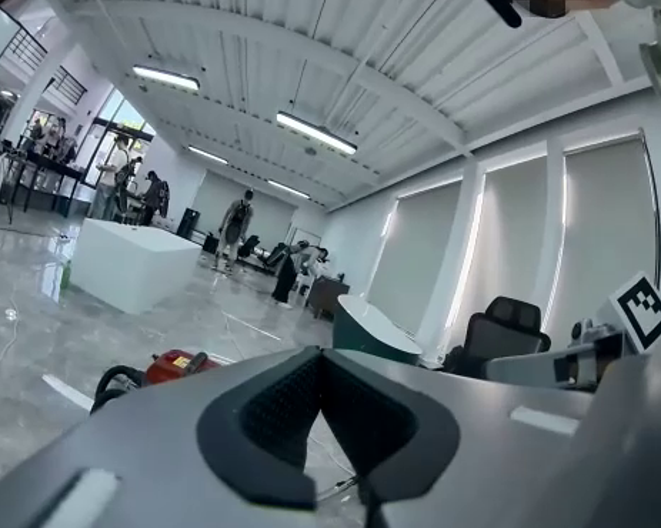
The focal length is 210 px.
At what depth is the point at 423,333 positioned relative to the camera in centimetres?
219.3

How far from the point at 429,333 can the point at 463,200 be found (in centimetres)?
152.0

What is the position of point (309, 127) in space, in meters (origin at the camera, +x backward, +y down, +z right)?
(-2.499, -1.799, -0.268)

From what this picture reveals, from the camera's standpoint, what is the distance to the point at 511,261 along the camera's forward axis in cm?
165.3

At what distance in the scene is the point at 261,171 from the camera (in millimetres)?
4810

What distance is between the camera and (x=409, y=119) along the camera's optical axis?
2.224 metres

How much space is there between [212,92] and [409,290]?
4.330 meters

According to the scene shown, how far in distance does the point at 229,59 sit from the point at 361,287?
4027mm

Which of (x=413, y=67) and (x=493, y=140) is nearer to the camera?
(x=413, y=67)

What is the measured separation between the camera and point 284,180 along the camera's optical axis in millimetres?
5114

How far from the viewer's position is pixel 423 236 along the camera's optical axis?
2.889m

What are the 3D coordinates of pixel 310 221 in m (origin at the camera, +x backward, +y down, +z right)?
(-5.345, -1.070, -0.504)

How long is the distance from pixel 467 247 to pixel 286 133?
3268 millimetres

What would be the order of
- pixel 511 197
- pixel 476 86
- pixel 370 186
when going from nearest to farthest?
pixel 476 86, pixel 511 197, pixel 370 186

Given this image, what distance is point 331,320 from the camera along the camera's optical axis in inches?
163.11

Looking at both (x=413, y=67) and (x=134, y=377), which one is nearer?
(x=134, y=377)

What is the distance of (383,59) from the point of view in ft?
4.947

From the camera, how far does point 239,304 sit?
289.0 centimetres

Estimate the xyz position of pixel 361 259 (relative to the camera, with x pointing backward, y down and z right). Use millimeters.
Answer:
(-4163, -94, 612)

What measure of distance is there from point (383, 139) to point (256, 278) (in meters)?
4.259

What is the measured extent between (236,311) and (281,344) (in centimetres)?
81.1

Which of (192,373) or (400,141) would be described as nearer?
(192,373)

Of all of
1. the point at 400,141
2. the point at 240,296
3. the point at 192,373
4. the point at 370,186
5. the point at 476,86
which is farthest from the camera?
the point at 370,186
